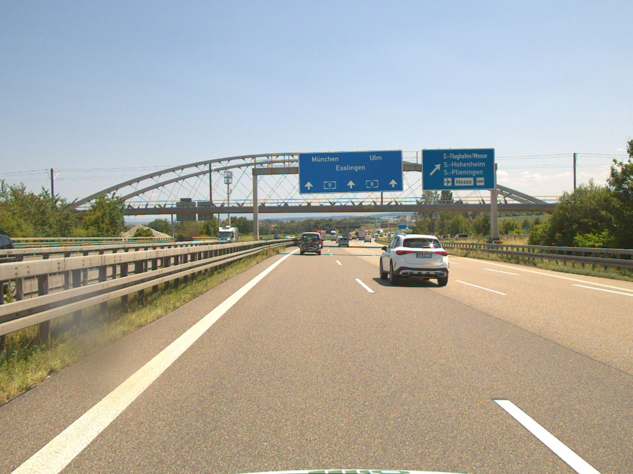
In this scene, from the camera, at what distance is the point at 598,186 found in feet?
133

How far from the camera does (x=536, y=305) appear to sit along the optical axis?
15.3 metres

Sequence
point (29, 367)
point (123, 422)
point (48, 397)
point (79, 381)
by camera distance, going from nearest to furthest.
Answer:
1. point (123, 422)
2. point (48, 397)
3. point (79, 381)
4. point (29, 367)

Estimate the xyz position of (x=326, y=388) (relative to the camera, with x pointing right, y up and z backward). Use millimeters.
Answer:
(100, -1502, -6654)

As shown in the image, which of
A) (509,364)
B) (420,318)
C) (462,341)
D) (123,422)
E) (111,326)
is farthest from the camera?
(420,318)

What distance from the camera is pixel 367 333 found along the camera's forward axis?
10.6 m

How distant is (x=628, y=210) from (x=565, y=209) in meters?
8.67

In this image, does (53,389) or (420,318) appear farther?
(420,318)

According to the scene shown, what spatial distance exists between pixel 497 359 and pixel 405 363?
52.7 inches

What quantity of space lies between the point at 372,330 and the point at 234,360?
3.33 metres

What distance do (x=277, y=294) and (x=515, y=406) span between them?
11874 mm

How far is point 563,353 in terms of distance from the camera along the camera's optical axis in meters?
8.91

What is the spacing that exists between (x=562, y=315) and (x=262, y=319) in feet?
20.7

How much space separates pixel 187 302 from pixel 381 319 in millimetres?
5155

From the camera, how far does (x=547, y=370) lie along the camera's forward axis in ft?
25.5

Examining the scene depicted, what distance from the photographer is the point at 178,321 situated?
1169cm

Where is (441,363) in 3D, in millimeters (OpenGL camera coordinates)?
(1563, -1517, -7980)

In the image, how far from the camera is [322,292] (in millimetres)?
18280

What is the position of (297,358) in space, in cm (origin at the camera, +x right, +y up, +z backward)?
(-24, -149, -821)

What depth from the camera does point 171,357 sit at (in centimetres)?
827

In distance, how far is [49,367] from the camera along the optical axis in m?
7.13

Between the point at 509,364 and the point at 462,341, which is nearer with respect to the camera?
the point at 509,364

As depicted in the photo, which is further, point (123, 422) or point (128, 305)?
point (128, 305)
